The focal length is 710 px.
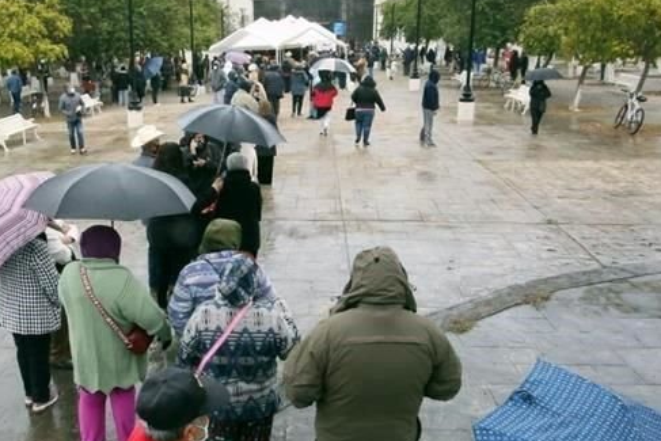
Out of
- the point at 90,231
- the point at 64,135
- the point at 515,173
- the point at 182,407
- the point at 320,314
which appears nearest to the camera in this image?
the point at 182,407

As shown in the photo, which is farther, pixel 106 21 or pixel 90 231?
pixel 106 21

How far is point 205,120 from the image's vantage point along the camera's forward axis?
7150 millimetres

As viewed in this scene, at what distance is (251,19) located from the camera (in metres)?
69.8

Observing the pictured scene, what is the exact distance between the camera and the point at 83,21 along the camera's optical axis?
24.4 m

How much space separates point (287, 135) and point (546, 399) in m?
15.1

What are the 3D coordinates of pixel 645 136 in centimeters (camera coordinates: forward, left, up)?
(1751, -711, 192)

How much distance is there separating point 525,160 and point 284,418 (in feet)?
34.7

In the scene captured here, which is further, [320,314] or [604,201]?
[604,201]

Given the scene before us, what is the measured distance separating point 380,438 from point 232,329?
0.83m

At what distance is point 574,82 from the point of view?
33.5 meters

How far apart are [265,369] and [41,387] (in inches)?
93.2

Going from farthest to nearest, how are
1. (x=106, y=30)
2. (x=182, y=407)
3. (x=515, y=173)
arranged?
(x=106, y=30) → (x=515, y=173) → (x=182, y=407)

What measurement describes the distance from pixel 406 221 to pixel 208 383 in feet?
24.5

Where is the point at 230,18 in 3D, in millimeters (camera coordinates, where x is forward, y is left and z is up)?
(62277, 8968, 17831)

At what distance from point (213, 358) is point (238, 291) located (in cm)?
35

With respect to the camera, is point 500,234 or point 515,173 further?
point 515,173

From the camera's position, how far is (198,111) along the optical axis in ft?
24.4

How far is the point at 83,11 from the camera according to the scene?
24.2m

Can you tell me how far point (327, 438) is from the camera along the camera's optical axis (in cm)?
304

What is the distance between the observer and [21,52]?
20.9 m

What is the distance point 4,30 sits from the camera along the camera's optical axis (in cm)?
2130

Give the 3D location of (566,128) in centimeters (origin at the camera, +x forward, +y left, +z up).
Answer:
(1887, -581, 231)
